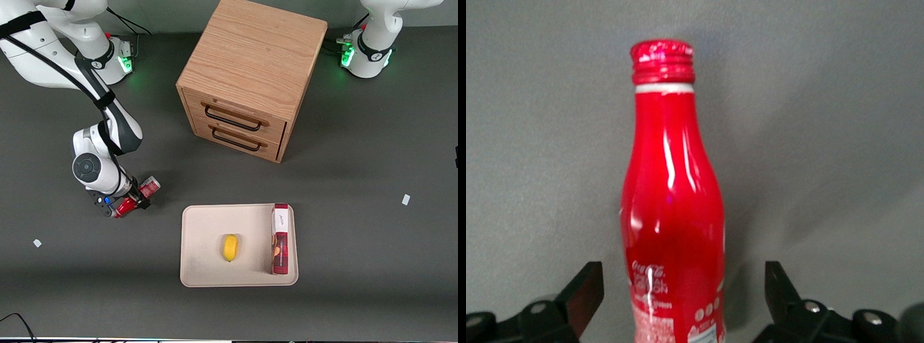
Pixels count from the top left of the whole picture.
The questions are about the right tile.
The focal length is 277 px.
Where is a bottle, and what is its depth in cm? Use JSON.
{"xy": [674, 207], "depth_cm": 10.7}
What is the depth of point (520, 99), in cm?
14.5
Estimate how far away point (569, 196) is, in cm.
15.7
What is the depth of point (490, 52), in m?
0.140
